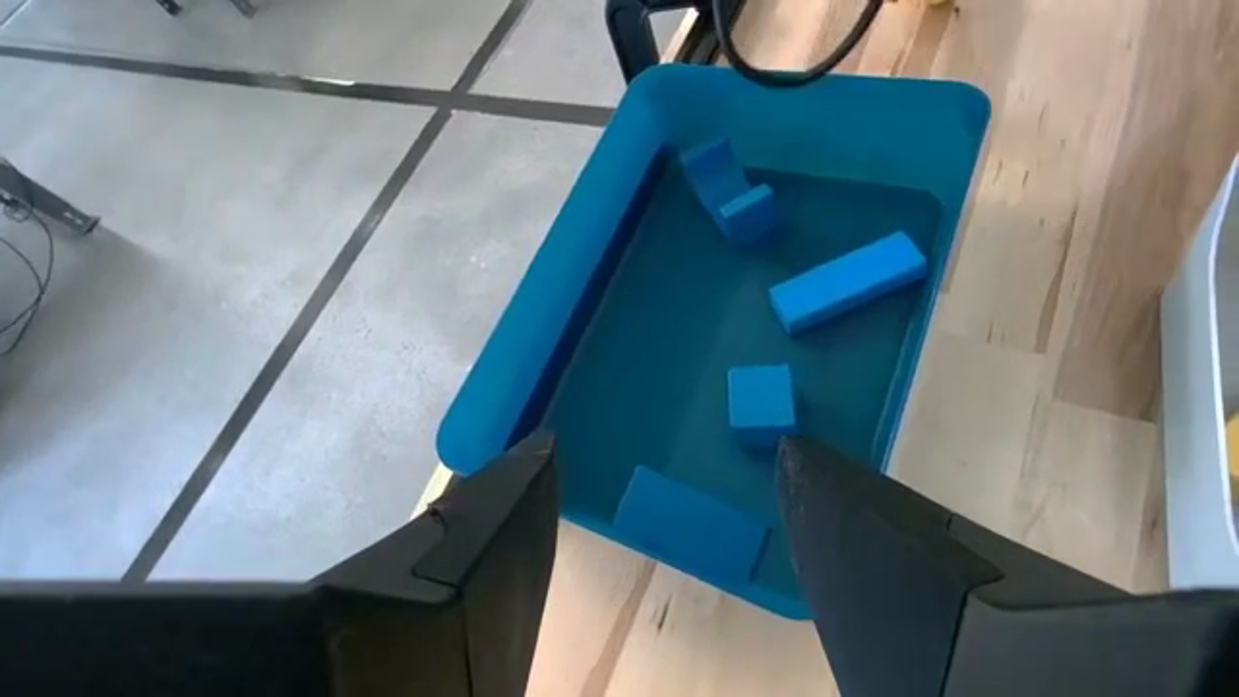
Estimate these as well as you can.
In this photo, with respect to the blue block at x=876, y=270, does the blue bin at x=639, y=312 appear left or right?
left

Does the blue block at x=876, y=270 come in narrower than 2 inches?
yes

